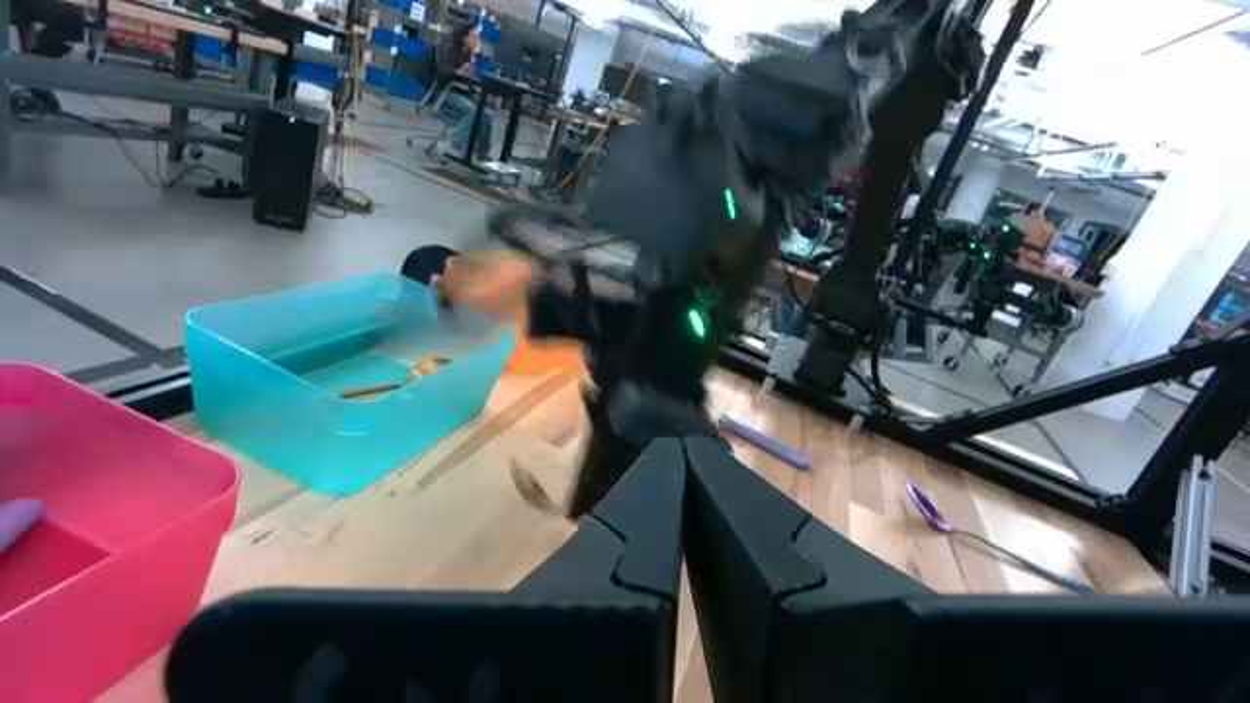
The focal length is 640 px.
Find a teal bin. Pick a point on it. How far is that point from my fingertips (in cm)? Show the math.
Where the fingertips would meet: pixel (687, 468), depth ≈ 11.0 cm
Teal bin: pixel (288, 348), depth ≈ 42.4 cm
Forward = object depth - fingertip depth = 42.4 - 11.0 = 31.4 cm
Right of the fingertips ≈ -24.0 cm
Down from the fingertips ≈ -2.5 cm
Straight-line distance = sqrt(forward^2 + right^2 + down^2) = sqrt(31.4^2 + (-24.0)^2 + (-2.5)^2) = 39.6 cm
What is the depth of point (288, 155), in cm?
325.3
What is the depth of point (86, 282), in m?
2.202
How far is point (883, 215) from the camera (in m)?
0.611
